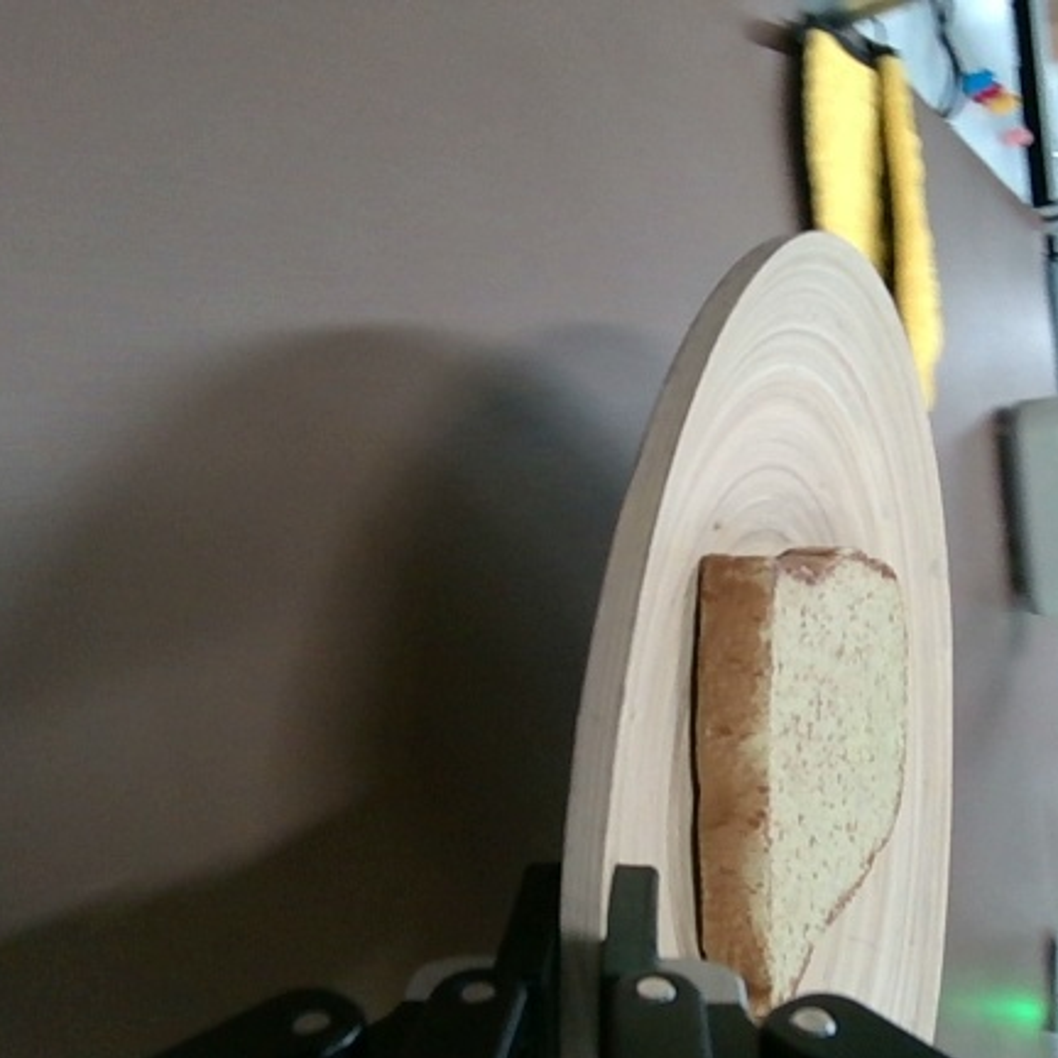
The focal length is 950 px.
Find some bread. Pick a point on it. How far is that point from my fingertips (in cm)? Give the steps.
Where the fingertips would meet: at (587, 957), depth ≈ 16.4 cm
Bread: at (799, 655), depth ≈ 24.3 cm
Ahead = object depth - fingertip depth = 24.3 - 16.4 = 7.9 cm
Right of the fingertips ≈ 4.9 cm
Down from the fingertips ≈ -4.8 cm
Distance = sqrt(ahead^2 + right^2 + down^2) = sqrt(7.9^2 + 4.9^2 + (-4.8)^2) = 10.5 cm
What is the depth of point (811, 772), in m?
0.251
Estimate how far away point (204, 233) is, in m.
0.192
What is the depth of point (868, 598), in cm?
29.4
